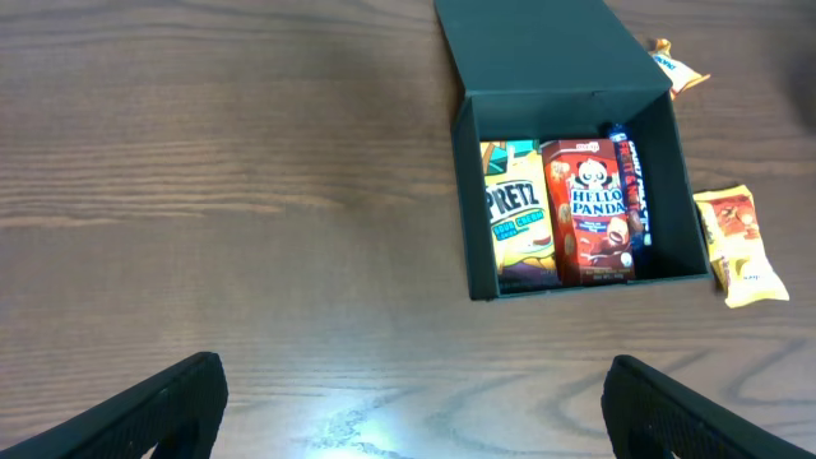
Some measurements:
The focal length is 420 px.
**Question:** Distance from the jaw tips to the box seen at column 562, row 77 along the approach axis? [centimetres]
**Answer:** About 34.1 cm along the axis.

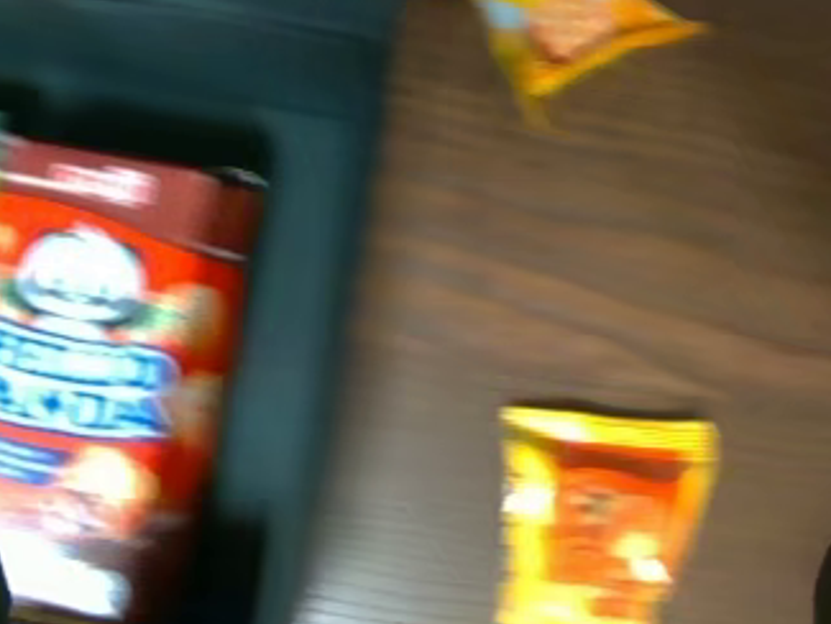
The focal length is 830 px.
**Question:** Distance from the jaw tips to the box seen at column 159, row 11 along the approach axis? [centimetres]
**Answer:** About 14.4 cm along the axis.

